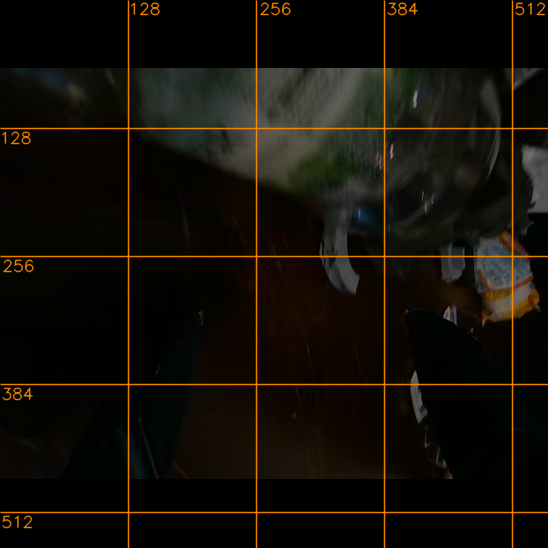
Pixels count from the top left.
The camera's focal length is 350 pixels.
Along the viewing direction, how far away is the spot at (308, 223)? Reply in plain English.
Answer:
Close to 15.0 cm.
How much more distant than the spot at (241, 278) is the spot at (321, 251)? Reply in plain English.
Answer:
Roughly 2.3 cm.
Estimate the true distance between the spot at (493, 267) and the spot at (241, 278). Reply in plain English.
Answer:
They're about 31.7 cm apart.
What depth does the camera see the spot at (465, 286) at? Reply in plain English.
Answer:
The depth is 32.9 cm.
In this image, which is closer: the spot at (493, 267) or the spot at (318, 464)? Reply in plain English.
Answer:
Should be the spot at (318, 464).
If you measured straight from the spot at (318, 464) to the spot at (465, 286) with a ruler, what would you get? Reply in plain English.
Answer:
The distance is about 23.7 cm.
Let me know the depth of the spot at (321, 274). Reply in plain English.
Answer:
Maybe 16.1 cm.
